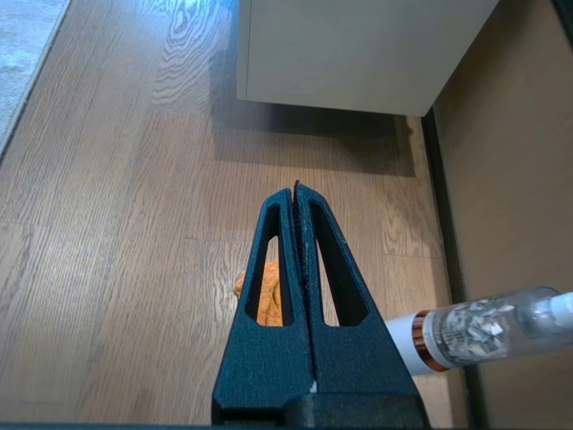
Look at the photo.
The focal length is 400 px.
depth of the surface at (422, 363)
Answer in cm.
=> 48.9 cm
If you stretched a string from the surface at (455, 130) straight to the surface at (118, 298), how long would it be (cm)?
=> 72.5 cm
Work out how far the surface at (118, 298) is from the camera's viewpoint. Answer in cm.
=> 67.9 cm
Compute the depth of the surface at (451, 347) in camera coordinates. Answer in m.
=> 0.459 m
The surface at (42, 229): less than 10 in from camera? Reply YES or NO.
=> NO
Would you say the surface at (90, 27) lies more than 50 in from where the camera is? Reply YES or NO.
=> NO
